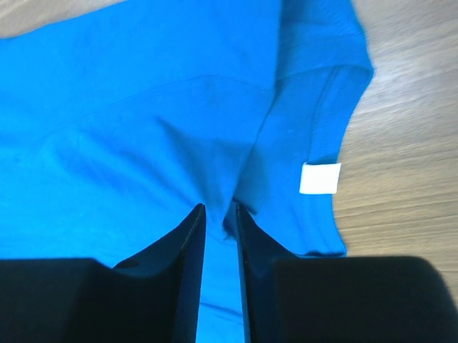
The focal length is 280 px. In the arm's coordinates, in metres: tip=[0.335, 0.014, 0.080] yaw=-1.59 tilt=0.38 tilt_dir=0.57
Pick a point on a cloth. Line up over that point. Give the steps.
Cloth: at (145, 110)
Where the gripper would land: (240, 157)
Offset right in the picture ≈ -0.067 m
Offset up in the picture ≈ 0.031 m
Picture right, in the arm's axes = (cos(yaw), sin(yaw)) = (cos(-1.59), sin(-1.59)) = (-0.019, -1.000)
Picture up, in the arm's axes = (-sin(yaw), cos(yaw)) = (1.000, -0.019)
Move = offset right × picture right + offset up × picture up = -0.067 × (-0.019, -1.000) + 0.031 × (1.000, -0.019) = (0.032, 0.066) m
New position = tip + move = (0.335, 0.014) + (0.032, 0.066) = (0.367, 0.080) m
Length of the move = √(0.032² + 0.066²) = 0.073 m
Lined up already (within 0.02 m)? 0.073 ≥ 0.02, so no
